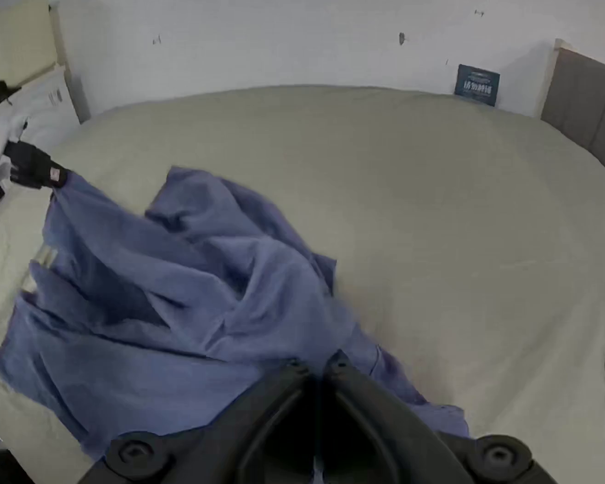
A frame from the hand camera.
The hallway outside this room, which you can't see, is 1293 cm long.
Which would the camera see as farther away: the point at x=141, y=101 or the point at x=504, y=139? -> The point at x=141, y=101 sits farther back.
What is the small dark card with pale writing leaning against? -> It is leaning against the white wall at the back.
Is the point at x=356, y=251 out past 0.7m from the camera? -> no
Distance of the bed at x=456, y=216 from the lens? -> The camera is 0.303m from the bed at x=456, y=216.
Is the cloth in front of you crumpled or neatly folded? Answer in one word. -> Crumpled
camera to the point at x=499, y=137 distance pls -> About 0.470m from the camera.
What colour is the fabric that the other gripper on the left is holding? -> Blue-purple
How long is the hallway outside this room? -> The hallway outside this room is 1293 cm long.
